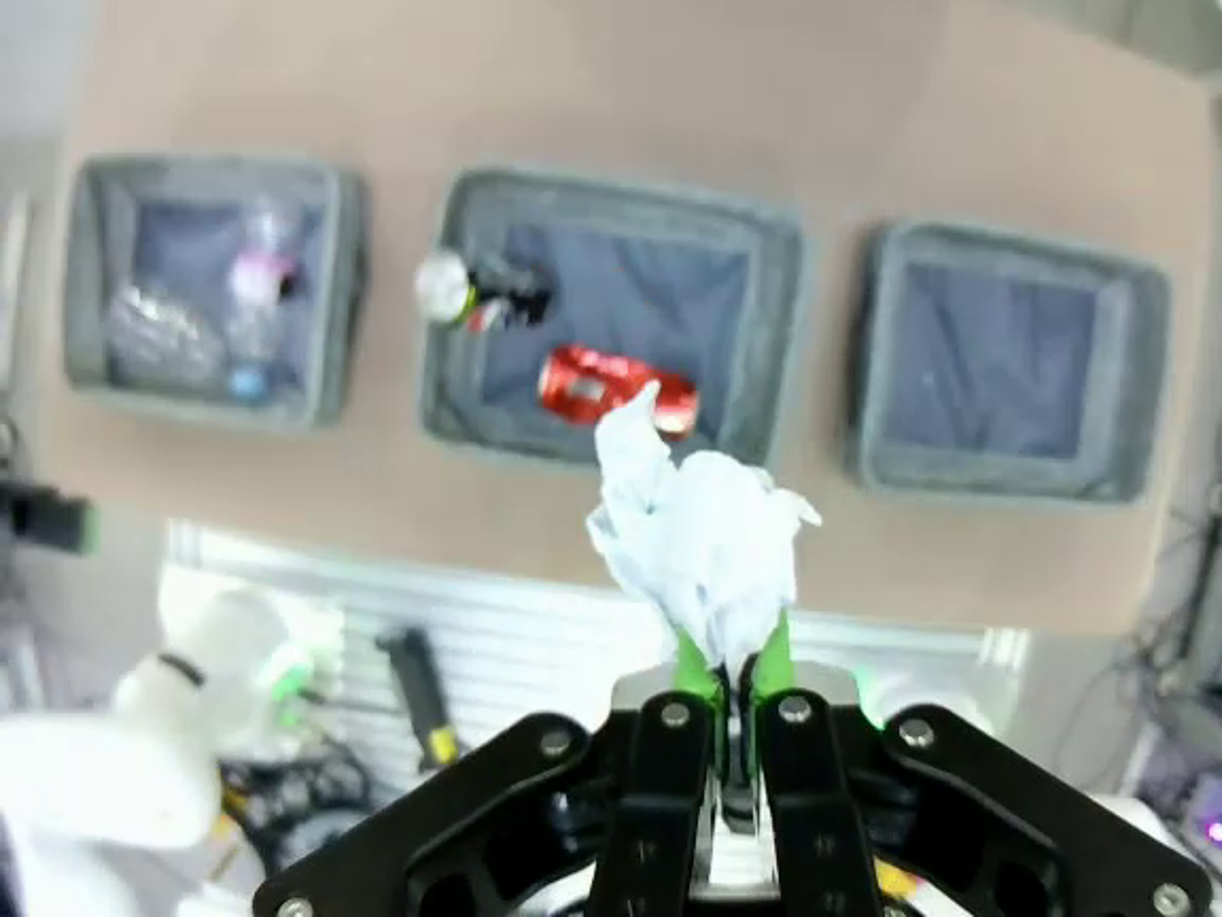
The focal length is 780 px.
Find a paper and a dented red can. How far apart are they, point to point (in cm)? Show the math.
Paper: at (694, 535), depth ≈ 12.7 cm
Dented red can: at (582, 385), depth ≈ 61.5 cm
Offset in the image plane ≈ 9.0 cm
Depth offset = 61.5 - 12.7 = 48.8 cm
Straight-line distance = sqrt(offset in the image plane^2 + depth offset^2) = sqrt(9.0^2 + 48.8^2) = 49.6 cm
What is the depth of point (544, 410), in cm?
65.9
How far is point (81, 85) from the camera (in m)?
0.593
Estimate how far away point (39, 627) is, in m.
1.551
